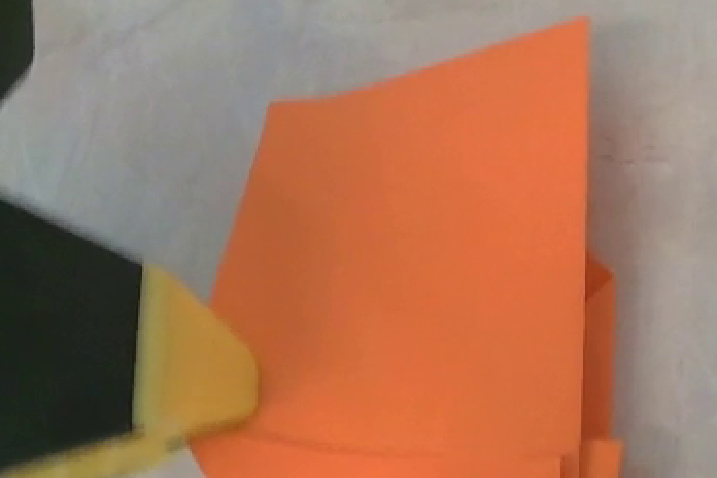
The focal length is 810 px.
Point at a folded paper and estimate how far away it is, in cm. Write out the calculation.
Position in the image: (433, 392)
Edges: (206, 437), (611, 420)
Apparent span = √((611 − 206)² + (437 − 420)²) = 405 px
Actual span ≈ 9.5 cm
Depth = focal length × actual span ÷ apparent span = 810 × 9.5 ÷ 405 = 19.0 cm
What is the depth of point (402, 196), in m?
0.202
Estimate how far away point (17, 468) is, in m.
0.144
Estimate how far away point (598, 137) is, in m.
0.196
